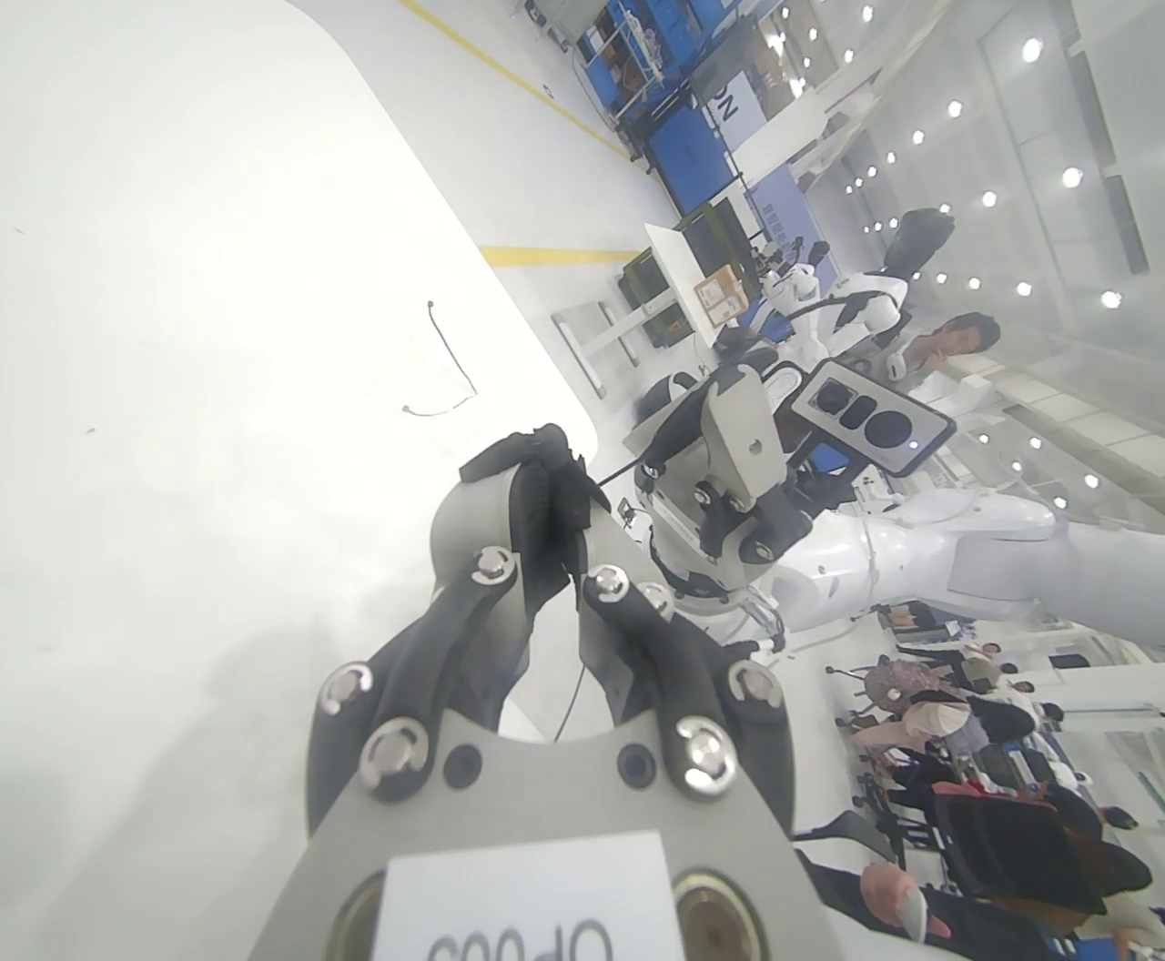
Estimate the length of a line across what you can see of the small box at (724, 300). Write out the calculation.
Actual size ≈ 23.3 cm
Edge pixels: (710, 275), (734, 317)
Apparent size = √((734 - 710)² + (317 - 275)²) = 48 px
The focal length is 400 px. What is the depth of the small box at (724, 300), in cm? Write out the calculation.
Distance from the camera = focal length × actual size / apparent size = 400 × 23.3 / 48 = 194.2 cm
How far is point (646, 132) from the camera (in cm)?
476.7
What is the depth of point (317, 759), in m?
0.063
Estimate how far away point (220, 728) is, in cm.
19.4
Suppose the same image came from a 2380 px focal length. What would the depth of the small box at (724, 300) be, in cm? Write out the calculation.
Distance from the camera = focal length × actual size / apparent size = 2380 × 23.3 / 48 = 1155.3 cm
